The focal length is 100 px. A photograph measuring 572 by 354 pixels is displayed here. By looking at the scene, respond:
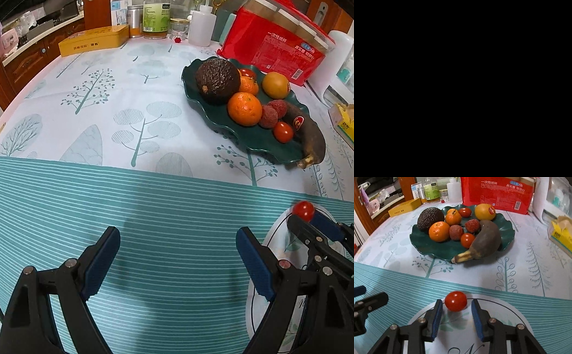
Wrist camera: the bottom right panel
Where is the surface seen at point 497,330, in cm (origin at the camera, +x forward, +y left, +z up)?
(6.0, -2.8, -5.0)

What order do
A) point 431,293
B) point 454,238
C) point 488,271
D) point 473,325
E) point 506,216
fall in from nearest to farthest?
point 473,325 → point 431,293 → point 488,271 → point 454,238 → point 506,216

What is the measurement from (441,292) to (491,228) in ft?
0.41

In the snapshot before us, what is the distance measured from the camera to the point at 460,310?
11.0 centimetres

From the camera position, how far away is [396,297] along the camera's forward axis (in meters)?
0.13

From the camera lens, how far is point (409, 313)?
11.6cm

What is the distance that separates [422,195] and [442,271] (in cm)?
50.7

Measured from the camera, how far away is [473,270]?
0.518 feet

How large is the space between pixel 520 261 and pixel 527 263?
14 mm

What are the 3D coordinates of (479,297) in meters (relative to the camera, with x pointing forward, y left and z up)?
(0.131, -0.024, -0.044)

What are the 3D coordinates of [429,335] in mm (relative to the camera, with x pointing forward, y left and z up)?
(58, 25, -53)

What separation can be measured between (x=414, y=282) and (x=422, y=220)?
5.31 inches

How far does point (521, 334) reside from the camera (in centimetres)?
5.3

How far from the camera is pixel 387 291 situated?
138mm

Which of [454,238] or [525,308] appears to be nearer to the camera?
[525,308]

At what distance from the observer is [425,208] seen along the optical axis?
1.257ft

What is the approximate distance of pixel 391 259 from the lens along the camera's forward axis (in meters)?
0.19

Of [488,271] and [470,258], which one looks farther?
[488,271]

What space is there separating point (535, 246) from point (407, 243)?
1.071 ft

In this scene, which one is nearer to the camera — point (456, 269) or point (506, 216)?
point (456, 269)

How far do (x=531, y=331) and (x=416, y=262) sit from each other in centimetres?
23.3

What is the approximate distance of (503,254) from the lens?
178 mm

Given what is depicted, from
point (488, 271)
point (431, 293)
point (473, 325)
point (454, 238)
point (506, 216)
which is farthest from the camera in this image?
point (506, 216)
